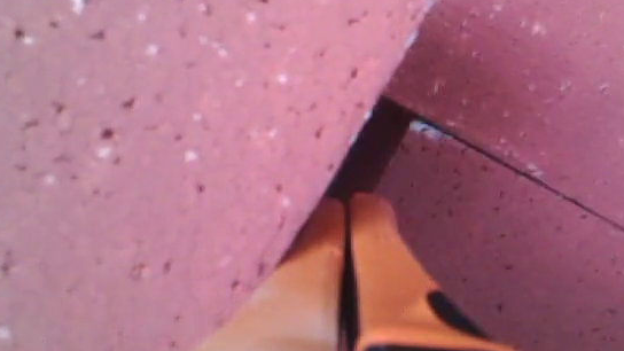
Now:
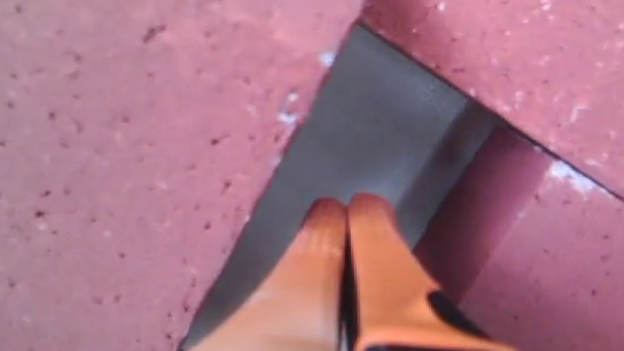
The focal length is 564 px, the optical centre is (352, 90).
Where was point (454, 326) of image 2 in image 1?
on the gripper
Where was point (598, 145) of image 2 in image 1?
[454, 110]
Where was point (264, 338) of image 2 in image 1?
on the gripper
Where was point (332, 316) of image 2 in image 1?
on the gripper
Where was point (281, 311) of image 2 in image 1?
on the gripper
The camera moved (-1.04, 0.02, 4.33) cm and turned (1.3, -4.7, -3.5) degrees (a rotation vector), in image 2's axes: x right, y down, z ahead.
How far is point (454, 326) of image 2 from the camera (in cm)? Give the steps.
In image 1: it moves with the camera, so can't triangulate
Estimated depth ≈ 7.2 cm
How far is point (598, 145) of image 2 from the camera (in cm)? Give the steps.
In image 1: (454, 110)
Lens distortion: small
With the camera's turn undone = (454, 110) rotated by (-1.3, 4.7, 3.5) degrees = (501, 131)
Disparity in x = 501 − 598 = -97 px
Pixels from centre = 501 − 352 = 149 px
Depth = (focal length × move right − pixels from centre × move ahead) ÷ disparity = (564 × (-1.04) − 149 × 4.33) ÷ (-97) = (-586.56 − 645.17) ÷ (-97) = -1231.73 ÷ (-97) = 12.7 cm
